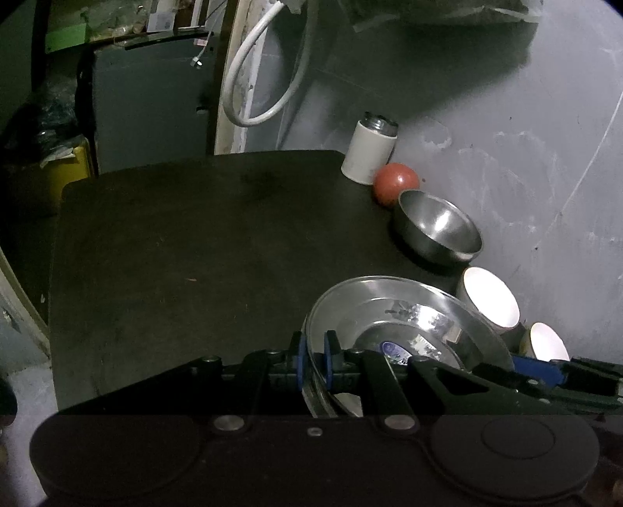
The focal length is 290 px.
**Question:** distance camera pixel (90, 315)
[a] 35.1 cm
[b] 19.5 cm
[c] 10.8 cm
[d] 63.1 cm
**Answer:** b

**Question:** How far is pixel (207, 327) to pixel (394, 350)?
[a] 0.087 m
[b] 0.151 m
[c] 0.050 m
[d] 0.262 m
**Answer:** b

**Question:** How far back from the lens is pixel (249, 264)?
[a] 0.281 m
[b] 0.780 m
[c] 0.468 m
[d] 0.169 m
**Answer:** a

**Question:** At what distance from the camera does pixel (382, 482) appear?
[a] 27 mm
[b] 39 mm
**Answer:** b

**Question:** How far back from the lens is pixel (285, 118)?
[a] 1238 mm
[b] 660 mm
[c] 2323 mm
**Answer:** b

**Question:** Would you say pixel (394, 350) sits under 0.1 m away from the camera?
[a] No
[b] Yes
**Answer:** a

